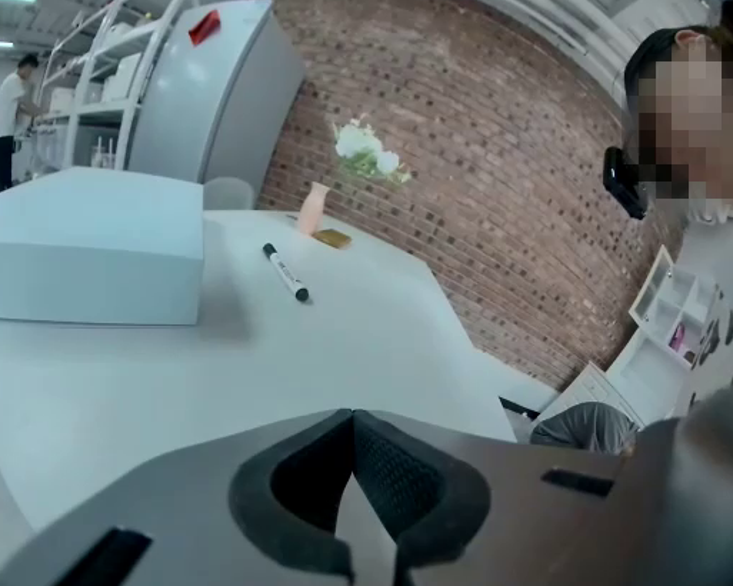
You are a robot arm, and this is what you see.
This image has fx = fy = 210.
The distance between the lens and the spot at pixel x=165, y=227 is 12.9cm.
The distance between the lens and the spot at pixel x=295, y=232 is 51.8cm.
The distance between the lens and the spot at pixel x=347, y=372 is 18.2cm.
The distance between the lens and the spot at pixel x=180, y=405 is 8.8cm.
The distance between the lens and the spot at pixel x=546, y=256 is 120.1cm.
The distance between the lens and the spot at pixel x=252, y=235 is 37.5cm.
